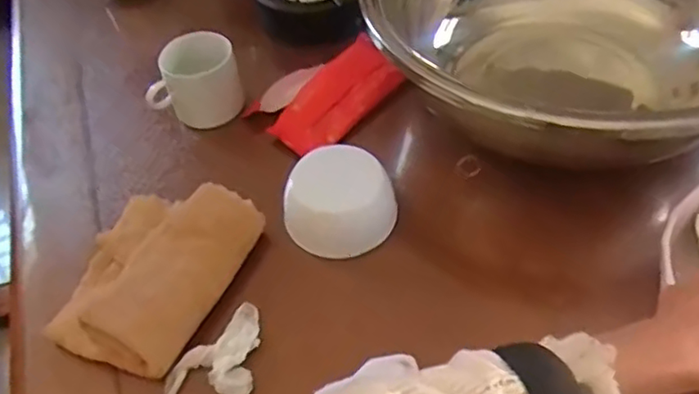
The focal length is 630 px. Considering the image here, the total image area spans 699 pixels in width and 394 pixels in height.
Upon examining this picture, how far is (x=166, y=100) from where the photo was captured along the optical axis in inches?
24.01

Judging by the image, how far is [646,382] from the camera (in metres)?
0.283

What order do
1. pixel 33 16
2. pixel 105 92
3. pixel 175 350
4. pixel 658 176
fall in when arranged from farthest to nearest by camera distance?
pixel 33 16, pixel 105 92, pixel 658 176, pixel 175 350

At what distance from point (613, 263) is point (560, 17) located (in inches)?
9.99

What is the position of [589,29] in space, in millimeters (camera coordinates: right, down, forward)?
(237, -166, 622)

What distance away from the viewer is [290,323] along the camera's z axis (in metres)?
0.477

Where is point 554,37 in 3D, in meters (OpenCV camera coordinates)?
(0.208, -0.162, 0.638)

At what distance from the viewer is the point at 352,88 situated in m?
0.626

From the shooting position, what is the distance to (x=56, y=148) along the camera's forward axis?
2.016 feet

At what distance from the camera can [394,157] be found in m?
0.700

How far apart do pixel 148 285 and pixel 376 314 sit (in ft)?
0.576

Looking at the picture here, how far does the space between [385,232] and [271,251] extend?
9.4 centimetres

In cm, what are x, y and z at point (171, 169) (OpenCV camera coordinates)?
(-17.0, -2.7, 59.7)

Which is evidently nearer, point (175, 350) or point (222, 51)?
point (175, 350)

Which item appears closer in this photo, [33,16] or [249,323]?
[249,323]

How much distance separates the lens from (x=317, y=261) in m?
0.501

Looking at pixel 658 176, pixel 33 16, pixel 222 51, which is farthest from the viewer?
pixel 33 16

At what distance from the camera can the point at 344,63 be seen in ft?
2.068

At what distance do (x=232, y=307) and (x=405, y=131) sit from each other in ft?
1.008

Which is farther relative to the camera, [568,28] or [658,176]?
[568,28]

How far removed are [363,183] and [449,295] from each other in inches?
4.64

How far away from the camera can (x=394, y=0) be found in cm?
57.4

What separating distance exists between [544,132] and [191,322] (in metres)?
0.310
